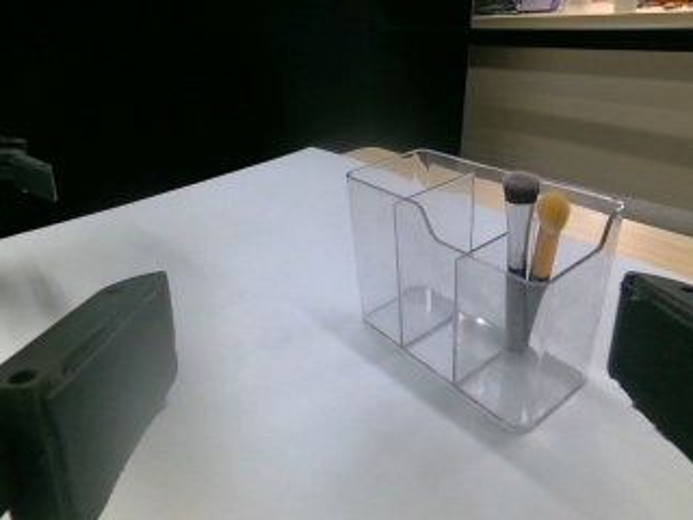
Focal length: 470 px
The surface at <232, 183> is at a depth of 56 centimeters.
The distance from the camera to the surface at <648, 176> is 132 centimeters.
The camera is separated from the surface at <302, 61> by 106 centimeters.
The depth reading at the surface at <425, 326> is 25 centimeters.
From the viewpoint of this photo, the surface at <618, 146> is 136 centimeters away.
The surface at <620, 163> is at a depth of 137 centimeters.
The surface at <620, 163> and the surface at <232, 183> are 125 centimeters apart.
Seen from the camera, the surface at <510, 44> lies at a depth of 111 centimeters.
